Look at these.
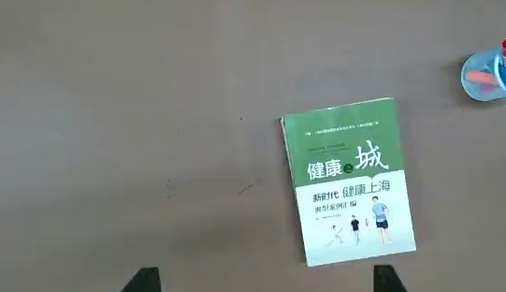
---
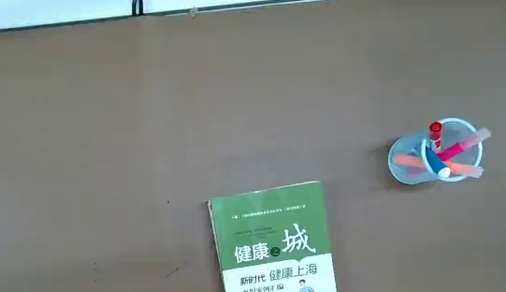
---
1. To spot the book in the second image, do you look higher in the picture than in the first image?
no
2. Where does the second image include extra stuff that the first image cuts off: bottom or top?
top
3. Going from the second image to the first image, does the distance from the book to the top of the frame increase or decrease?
decrease
